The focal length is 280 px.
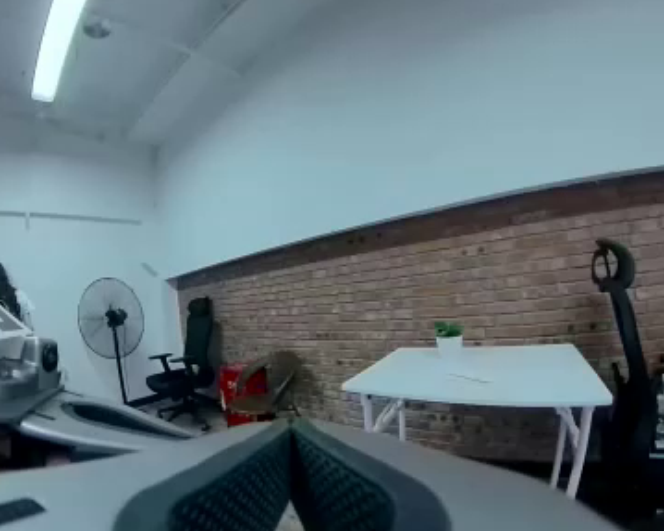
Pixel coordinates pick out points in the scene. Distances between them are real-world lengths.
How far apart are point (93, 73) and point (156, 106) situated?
746mm

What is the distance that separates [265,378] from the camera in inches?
82.39

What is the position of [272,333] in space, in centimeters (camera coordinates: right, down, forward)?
(-46.7, 54.8, 214.3)

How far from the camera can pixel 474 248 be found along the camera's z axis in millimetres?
1399

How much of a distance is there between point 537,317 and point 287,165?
5.775ft

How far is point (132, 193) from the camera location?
9.370 ft

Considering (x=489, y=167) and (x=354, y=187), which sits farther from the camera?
(x=354, y=187)

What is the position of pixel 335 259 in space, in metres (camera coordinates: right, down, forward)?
(0.026, -0.037, 1.851)

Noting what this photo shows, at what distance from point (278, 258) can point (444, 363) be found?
1.457 meters

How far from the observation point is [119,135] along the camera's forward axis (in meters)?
2.772

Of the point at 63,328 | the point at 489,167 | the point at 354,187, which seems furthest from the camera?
the point at 63,328

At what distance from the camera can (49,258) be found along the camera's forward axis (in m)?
1.957

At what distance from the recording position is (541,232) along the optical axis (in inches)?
48.15

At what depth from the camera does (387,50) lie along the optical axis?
150.8cm

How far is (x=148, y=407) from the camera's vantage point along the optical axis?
2293 mm

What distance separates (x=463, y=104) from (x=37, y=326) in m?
3.717

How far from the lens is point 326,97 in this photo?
1.747 m

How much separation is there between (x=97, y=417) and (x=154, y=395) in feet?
10.569

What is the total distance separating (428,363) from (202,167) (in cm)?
261.4

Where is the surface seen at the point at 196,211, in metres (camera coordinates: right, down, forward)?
(-1.334, -0.555, 2.563)

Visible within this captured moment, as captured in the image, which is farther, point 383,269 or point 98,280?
point 98,280

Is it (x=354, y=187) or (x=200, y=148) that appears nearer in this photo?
(x=354, y=187)

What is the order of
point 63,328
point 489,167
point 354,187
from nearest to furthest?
point 489,167 < point 354,187 < point 63,328
